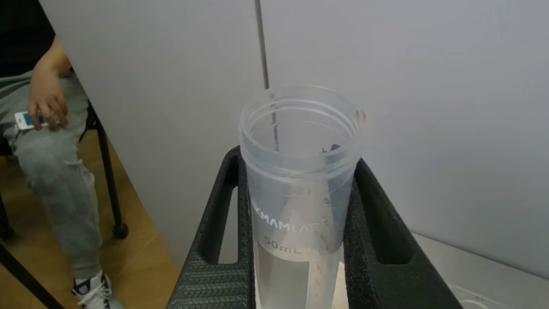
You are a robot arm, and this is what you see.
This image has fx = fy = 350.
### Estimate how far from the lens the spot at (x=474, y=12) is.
about 262 millimeters

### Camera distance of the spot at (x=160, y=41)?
about 457 millimeters

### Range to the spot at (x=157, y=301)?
about 1245 millimeters

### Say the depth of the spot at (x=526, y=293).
about 352 millimeters

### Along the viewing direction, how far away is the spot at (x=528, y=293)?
about 352 millimeters

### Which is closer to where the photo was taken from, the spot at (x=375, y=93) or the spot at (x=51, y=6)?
the spot at (x=375, y=93)

